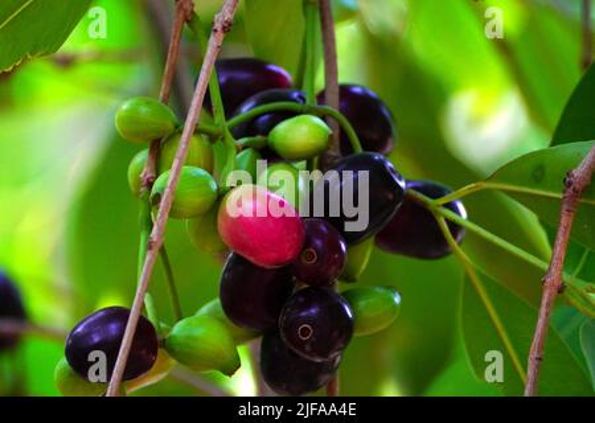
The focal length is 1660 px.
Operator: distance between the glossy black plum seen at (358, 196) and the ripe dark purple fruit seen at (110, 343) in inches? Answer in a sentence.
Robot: The distance from the glossy black plum seen at (358, 196) to the ripe dark purple fruit seen at (110, 343) is 3.0 inches.
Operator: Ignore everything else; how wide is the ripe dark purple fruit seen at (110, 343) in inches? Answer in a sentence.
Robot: To grasp the ripe dark purple fruit seen at (110, 343), the gripper must open about 0.7 inches.
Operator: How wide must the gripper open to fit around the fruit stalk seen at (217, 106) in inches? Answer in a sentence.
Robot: The breadth of the fruit stalk seen at (217, 106) is about 0.1 inches.
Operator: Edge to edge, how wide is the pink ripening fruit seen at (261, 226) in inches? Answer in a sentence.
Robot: The pink ripening fruit seen at (261, 226) is roughly 0.7 inches across.
